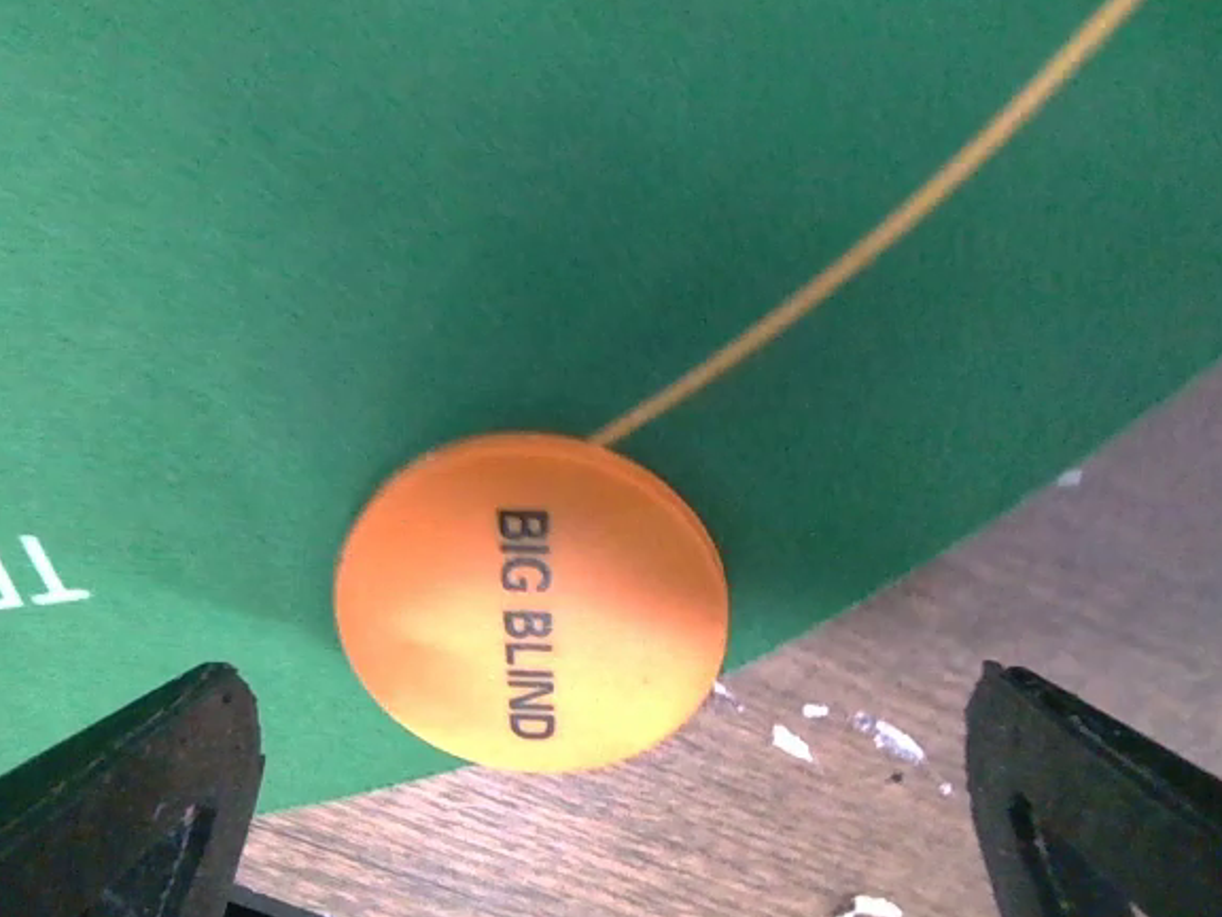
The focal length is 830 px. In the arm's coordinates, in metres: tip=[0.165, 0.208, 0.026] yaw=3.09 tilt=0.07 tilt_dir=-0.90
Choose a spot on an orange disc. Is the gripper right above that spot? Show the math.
Orange disc: pixel (531, 589)
Where the gripper would land: (617, 678)
Gap right in the picture: about -0.010 m
Gap up in the picture: about 0.013 m
Picture right, in the arm's axes = (cos(yaw), sin(yaw)) = (cos(3.09), sin(3.09)) = (-0.999, 0.052)
Picture up, in the arm's axes = (-sin(yaw), cos(yaw)) = (-0.052, -0.999)
Move = gap right * picture right + gap up * picture up = -0.010 * (-0.999, 0.052) + 0.013 * (-0.052, -0.999) = (0.009, -0.014) m
Target = tip + move = (0.165, 0.208) + (0.009, -0.014) = (0.174, 0.194) m
Distance to move = sqrt(0.009^2 + (-0.014)^2) = 0.017 m
Lined up (within 0.02 m)? 0.017 < 0.02, so yes
